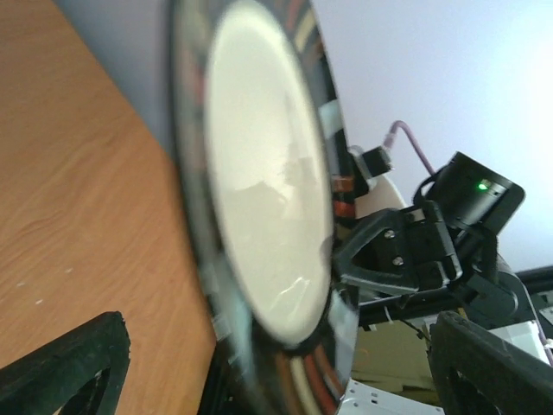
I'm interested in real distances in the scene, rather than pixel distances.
Query: What distance separates the spot at (39, 74) from the spot at (74, 183)?
Result: about 132mm
Query: How far off is the spot at (311, 204) from whoever took this picture?
Result: about 217mm
Query: How far away does the spot at (276, 213) sit from the point where this was shot?
Result: about 170mm
Query: Depth of the spot at (61, 306) from the viewer?
Result: about 326mm
